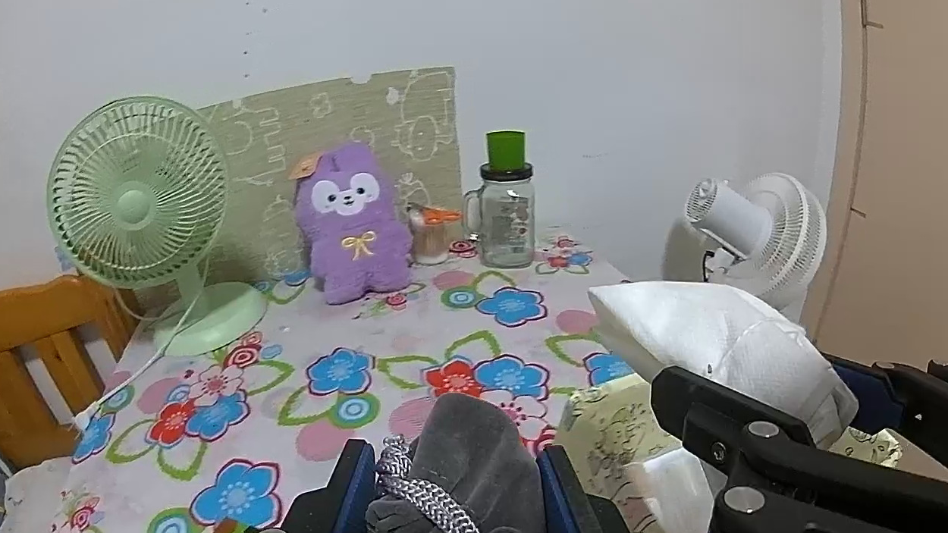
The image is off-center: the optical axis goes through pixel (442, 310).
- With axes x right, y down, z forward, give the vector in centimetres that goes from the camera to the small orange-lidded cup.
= [-2.2, -13.8, 65.9]
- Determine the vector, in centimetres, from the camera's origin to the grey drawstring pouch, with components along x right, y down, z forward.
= [0.4, 4.1, 10.3]
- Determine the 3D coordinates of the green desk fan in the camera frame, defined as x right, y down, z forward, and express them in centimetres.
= [-31.0, -12.8, 38.4]
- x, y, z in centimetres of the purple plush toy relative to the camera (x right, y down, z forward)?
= [-12.2, -13.3, 57.9]
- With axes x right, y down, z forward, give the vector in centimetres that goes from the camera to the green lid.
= [7.2, -23.7, 57.4]
